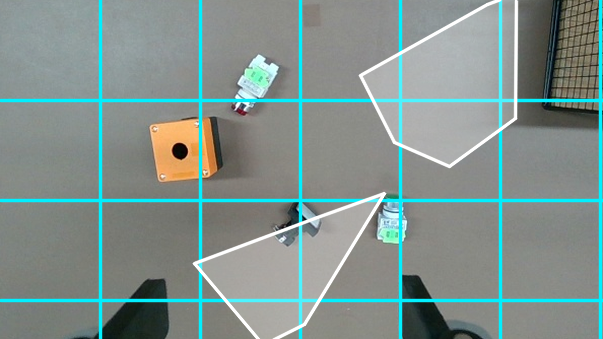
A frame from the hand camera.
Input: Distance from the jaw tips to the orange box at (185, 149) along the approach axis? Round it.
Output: 0.36m.
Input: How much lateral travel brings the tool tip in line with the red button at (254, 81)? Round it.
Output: Best guess: 0.07m to the left.
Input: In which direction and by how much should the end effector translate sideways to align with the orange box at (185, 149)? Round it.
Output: Around 0.16m to the left.
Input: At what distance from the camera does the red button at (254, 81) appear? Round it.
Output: 0.53m or so.
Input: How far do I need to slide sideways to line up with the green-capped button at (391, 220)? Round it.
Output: Looks like 0.12m to the right.
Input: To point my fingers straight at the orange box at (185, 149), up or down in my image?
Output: Up, in the camera frame.
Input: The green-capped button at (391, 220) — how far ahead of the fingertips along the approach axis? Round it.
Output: Around 0.38m to go.
